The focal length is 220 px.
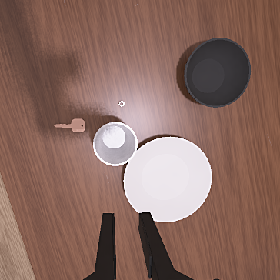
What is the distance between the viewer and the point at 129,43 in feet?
1.317

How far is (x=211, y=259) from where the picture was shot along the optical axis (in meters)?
0.505

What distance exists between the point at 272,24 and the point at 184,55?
17.5cm

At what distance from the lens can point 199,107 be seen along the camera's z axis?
1.450 ft

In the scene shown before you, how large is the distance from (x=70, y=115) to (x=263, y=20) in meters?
0.406

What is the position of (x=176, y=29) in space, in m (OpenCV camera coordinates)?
(0.067, -0.204, 0.410)

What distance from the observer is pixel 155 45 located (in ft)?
1.342

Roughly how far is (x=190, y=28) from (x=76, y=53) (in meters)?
0.216

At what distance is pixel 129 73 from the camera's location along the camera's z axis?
41.1 cm

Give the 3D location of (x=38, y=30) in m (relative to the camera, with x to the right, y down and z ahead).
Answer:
(-0.182, -0.197, 0.374)

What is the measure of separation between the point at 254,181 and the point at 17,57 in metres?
0.532

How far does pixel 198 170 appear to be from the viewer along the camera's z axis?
17.72 inches

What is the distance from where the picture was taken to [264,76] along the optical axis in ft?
1.478

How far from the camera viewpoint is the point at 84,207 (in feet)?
1.450

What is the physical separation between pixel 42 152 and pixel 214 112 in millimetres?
347

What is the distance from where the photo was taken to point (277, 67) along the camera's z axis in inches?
17.77

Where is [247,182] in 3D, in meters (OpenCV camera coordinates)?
(0.224, 0.090, 0.485)
